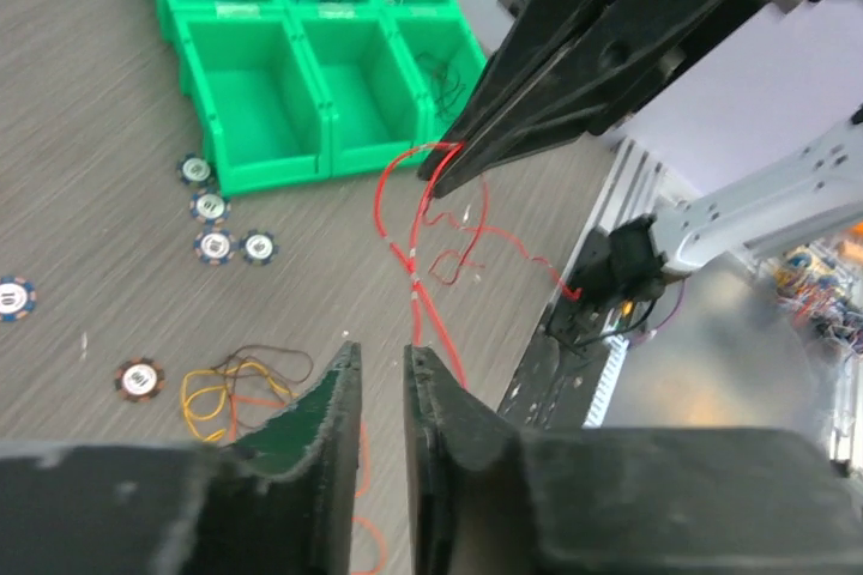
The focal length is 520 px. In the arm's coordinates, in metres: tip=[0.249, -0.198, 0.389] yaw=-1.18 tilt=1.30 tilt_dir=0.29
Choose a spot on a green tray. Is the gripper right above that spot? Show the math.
Green tray: at (319, 120)
Where the gripper would land: (248, 463)
Gap right in the picture ~ 0.025 m
Gap up in the picture ~ 0.335 m
Picture right, in the arm's axes = (cos(yaw), sin(yaw)) = (cos(-1.18), sin(-1.18)) = (0.381, -0.925)
Picture up, in the arm's axes = (-sin(yaw), cos(yaw)) = (0.925, 0.381)
Move = gap right * picture right + gap up * picture up = 0.025 * (0.381, -0.925) + 0.335 * (0.925, 0.381) = (0.319, 0.105) m
New position = tip + move = (0.249, -0.198) + (0.319, 0.105) = (0.568, -0.093) m
Distance to move = sqrt(0.319**2 + 0.105**2) = 0.336 m
Lined up (within 0.02 m)? 0.336 >= 0.02, so no
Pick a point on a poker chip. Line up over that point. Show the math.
Poker chip: at (8, 292)
Where the gripper would land: (248, 463)
Gap right in the picture ~ -0.219 m
Gap up in the picture ~ 0.132 m
Picture right, in the arm's axes = (cos(yaw), sin(yaw)) = (cos(-1.18), sin(-1.18)) = (0.381, -0.925)
Picture up, in the arm's axes = (-sin(yaw), cos(yaw)) = (0.925, 0.381)
Move = gap right * picture right + gap up * picture up = -0.219 * (0.381, -0.925) + 0.132 * (0.925, 0.381) = (0.039, 0.253) m
New position = tip + move = (0.249, -0.198) + (0.039, 0.253) = (0.288, 0.055) m
Distance to move = sqrt(0.039**2 + 0.253**2) = 0.256 m
Already lined up (within 0.02 m)? 0.256 >= 0.02, so no
